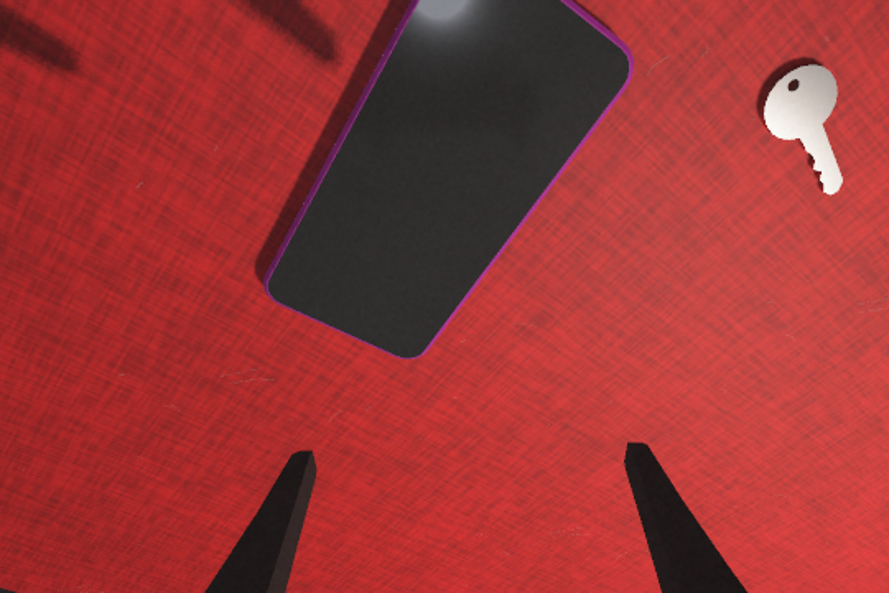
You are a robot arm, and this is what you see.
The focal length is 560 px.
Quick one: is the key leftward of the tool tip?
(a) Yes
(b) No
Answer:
(b)
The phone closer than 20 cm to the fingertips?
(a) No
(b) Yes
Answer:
(b)
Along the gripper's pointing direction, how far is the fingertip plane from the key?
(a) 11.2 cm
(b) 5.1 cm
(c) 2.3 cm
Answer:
(a)
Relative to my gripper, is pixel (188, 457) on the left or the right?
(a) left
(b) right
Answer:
(a)
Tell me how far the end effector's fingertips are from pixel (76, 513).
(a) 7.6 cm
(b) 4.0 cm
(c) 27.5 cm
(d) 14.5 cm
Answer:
(c)
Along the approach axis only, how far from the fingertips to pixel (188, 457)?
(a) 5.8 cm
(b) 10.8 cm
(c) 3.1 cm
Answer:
(b)
